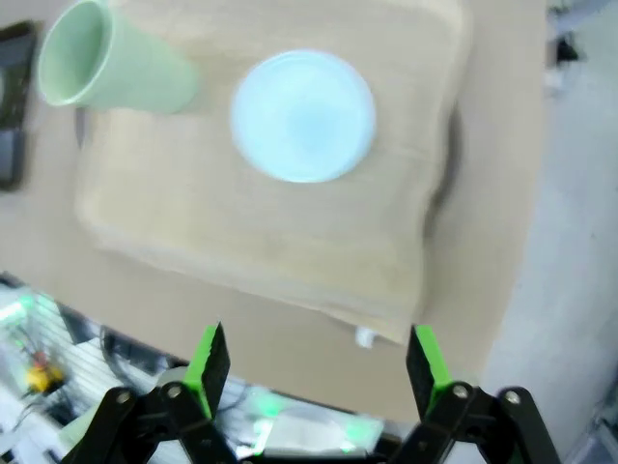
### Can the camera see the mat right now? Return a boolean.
True

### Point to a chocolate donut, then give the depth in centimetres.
I can't tell, because I don't see any chocolate donut.

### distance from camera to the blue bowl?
~28.1 cm.

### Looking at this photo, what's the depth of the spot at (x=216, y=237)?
~35.7 cm.

